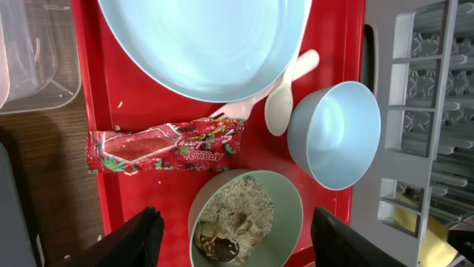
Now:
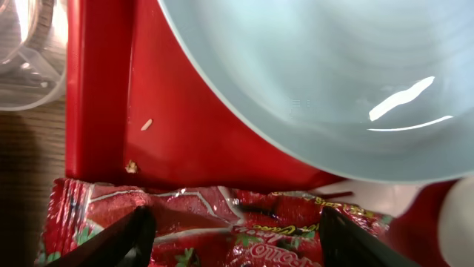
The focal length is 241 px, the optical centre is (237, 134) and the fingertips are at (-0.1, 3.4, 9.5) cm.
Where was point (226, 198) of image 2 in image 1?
[172, 127]
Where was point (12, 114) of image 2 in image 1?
[42, 115]
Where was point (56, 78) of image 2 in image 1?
[68, 91]
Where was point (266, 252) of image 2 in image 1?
[197, 155]
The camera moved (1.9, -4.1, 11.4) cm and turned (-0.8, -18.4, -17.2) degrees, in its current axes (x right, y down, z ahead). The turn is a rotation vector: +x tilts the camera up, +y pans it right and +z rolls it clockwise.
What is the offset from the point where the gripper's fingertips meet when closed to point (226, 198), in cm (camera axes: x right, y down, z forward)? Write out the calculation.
Same point in image 1: (172, 127)
Lens distortion: small
With the camera's turn undone = (172, 127) rotated by (0.8, 18.4, 17.2) degrees = (255, 117)
Parallax in y = 117 - 198 = -81 px
Pixels from centre = 117 - 134 = -17 px
Depth = (focal length · move down - pixels from centre · move ahead) / parallax = (241 · (-4.1) - (-17) · 11.4) / (-81) = (-988.1 - (-193.8)) / (-81) = -794.3 / (-81) = 9.8 cm
Right of the camera = (x - centre x) · depth / focal length = (226 - 237) · 9.8 / 241 = -0.4 cm
Down from the camera = (y - centre y) · depth / focal length = (198 - 134) · 9.8 / 241 = 2.6 cm
From the fingertips = (right, down, depth) - fingertips = (-0.4, 2.6, 9.8) - (-0.1, 3.4, 9.5) = (-0.3, -0.8, 0.3) cm
Is that point where the fingertips would close? maybe
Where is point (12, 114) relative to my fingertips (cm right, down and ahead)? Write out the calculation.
Same point in image 1: (42, 115)
Lens distortion: small
With the camera's turn undone = (42, 115) rotated by (0.8, 18.4, 17.2) degrees = (157, 78)
Parallax in x = 157 - 12 = 145 px
Pixels from centre = 157 - 237 = -80 px
Depth = (focal length · move right - pixels from centre · move ahead) / parallax = (241 · 1.9 - (-80) · 11.4) / 145 = (457.9 - (-912)) / 145 = 1369.9 / 145 = 9.4 cm
Right of the camera = (x - centre x) · depth / focal length = (12 - 237) · 9.4 / 241 = -8.8 cm
Down from the camera = (y - centre y) · depth / focal length = (114 - 134) · 9.4 / 241 = -0.8 cm
From the fingertips = (right, down, depth) - fingertips = (-8.8, -0.8, 9.4) - (-0.1, 3.4, 9.5) = (-8.7, -4.2, -0.1) cm
Is that point where the fingertips would close? no
